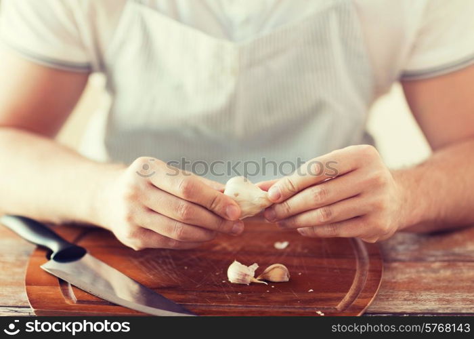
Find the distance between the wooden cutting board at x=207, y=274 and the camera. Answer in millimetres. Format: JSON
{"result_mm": 694}
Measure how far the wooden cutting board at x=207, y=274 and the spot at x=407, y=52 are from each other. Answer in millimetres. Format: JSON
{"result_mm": 346}
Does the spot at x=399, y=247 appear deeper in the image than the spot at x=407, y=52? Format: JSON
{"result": false}
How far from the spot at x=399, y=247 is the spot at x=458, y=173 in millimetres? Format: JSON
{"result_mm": 106}
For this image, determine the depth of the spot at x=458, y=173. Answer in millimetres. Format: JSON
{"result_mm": 792}
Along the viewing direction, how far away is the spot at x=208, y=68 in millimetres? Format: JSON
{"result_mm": 850}
